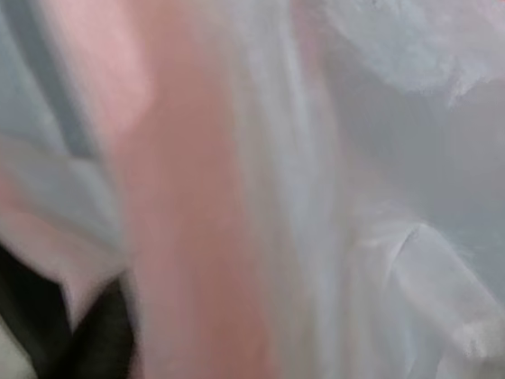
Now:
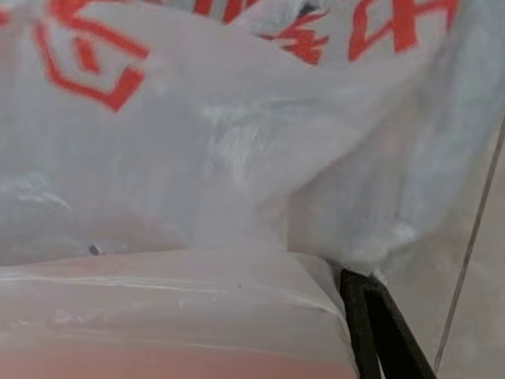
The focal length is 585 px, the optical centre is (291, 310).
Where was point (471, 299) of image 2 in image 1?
out of view
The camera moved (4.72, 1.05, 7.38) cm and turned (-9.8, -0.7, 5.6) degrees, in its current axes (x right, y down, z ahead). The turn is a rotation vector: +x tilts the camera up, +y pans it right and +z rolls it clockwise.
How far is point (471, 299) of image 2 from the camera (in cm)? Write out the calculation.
Same point in image 1: out of view, so can't triangulate
Estimated depth ≈ 37.5 cm
